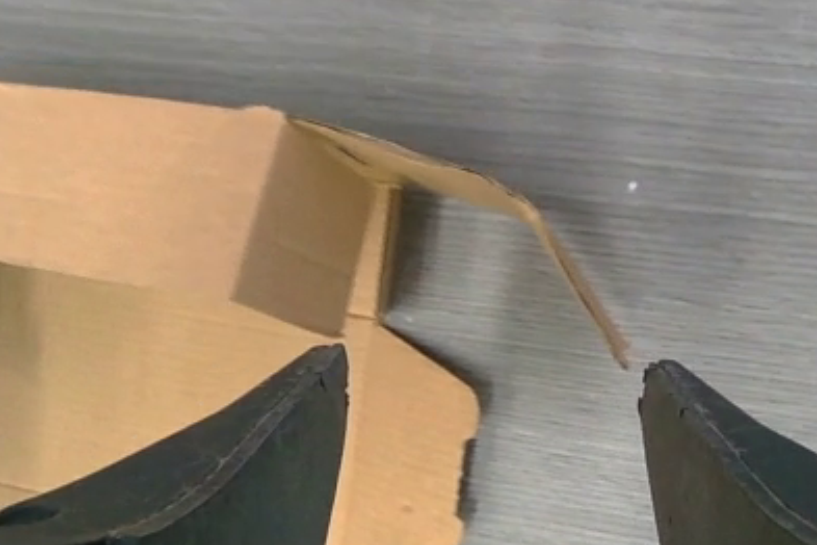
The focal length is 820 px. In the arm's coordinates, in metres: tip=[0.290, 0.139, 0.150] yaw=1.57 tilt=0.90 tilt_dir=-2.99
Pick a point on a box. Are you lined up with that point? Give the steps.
Box: pixel (136, 256)
Going straight down, the gripper lands at: (570, 327)
Offset right in the picture ~ -0.093 m
Offset up in the picture ~ 0.022 m
Picture right, in the arm's axes = (cos(yaw), sin(yaw)) = (cos(1.57), sin(1.57)) = (0.001, 1.000)
Picture up, in the arm's axes = (-sin(yaw), cos(yaw)) = (-1.000, 0.001)
Move = offset right * picture right + offset up * picture up = -0.093 * (0.001, 1.000) + 0.022 * (-1.000, 0.001) = (-0.022, -0.093) m
New position = tip + move = (0.290, 0.139) + (-0.022, -0.093) = (0.268, 0.046) m
Length of the move = sqrt((-0.022)**2 + (-0.093)**2) = 0.096 m
Lined up (within 0.02 m)? 0.096 >= 0.02, so no
